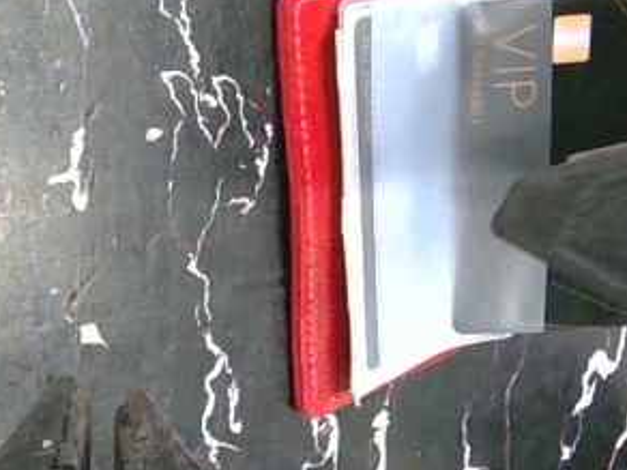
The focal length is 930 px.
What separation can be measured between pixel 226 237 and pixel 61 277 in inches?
1.68

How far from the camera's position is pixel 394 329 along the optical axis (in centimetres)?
23.9

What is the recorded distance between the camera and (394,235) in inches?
9.14

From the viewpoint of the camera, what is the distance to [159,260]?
195 millimetres

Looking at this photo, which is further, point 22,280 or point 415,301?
point 415,301

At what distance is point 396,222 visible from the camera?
9.10 inches

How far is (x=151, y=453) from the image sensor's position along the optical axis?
0.350 ft

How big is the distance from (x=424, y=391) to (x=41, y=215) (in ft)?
0.458

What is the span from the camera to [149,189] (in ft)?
0.622

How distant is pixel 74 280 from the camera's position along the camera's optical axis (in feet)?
0.592

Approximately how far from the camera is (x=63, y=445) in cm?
10.9

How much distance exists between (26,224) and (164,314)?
4.1cm

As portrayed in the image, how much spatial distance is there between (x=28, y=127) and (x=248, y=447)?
0.101 metres

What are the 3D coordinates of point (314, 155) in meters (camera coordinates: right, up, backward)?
(-0.001, 0.018, -0.214)

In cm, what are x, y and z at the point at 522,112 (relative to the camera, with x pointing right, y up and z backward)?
(4.7, 2.8, -23.2)

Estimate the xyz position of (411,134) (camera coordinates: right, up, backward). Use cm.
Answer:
(2.1, 2.3, -22.7)

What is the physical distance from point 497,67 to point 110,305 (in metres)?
0.107

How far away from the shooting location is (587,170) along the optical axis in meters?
0.180

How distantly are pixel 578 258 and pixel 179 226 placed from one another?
0.077m
